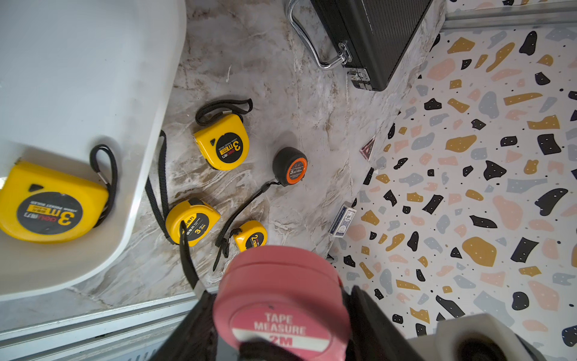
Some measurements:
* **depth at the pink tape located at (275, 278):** 7.5 centimetres
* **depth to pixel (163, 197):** 24.1 centimetres
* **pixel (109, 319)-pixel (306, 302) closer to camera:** pixel (306, 302)
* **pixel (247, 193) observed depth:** 32.7 centimetres
